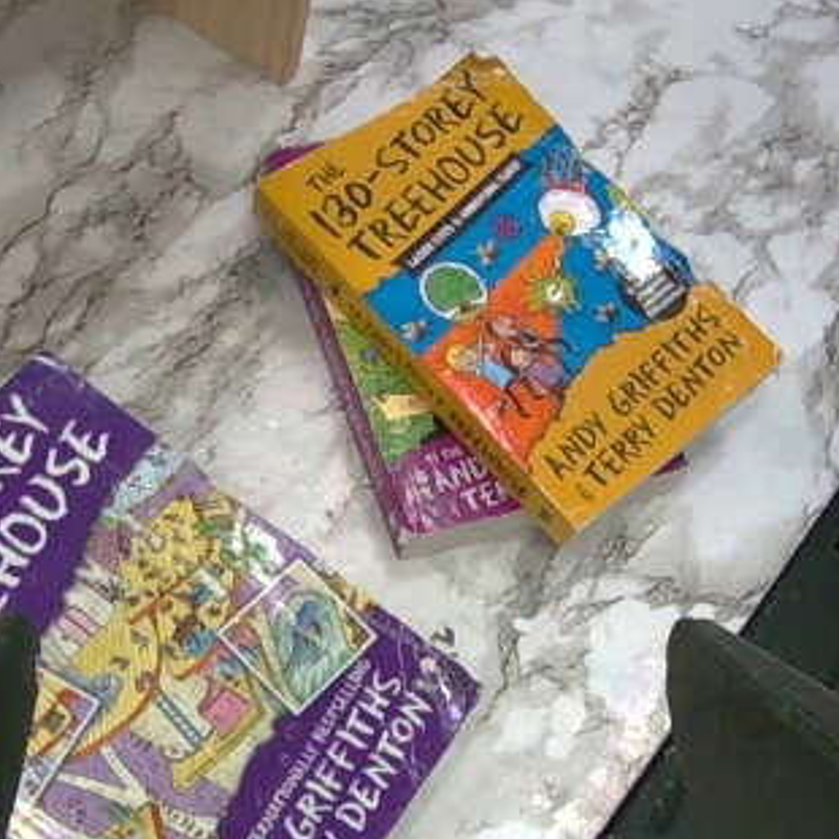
If you nudge a selection box from the orange-yellow book at <561, 334> to the purple book at <242, 723> on this image using arrow keys, do you press right or left?
left

To move the view from the orange-yellow book at <561, 334> over to the purple book at <242, 723>, should the frame pan right or left?
left

